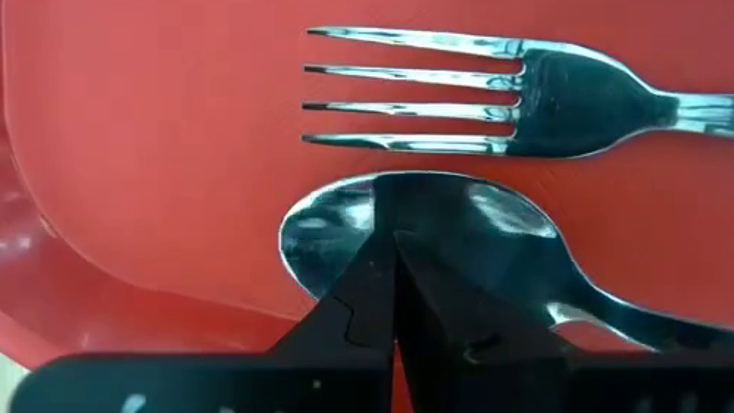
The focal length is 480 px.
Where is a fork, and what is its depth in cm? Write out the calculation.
Pixel: (586, 106)
Edge pixels: (557, 157), (564, 42)
Apparent size = √((564 - 557)² + (157 - 42)²) = 115 px
Actual size ≈ 2.5 cm
Distance = focal length · actual size / apparent size = 480 · 2.5 / 115 = 10.4 cm
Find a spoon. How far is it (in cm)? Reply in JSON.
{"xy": [487, 230], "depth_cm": 10.9}
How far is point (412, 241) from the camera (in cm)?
10.0
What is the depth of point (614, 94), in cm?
10.0
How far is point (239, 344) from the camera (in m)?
0.125
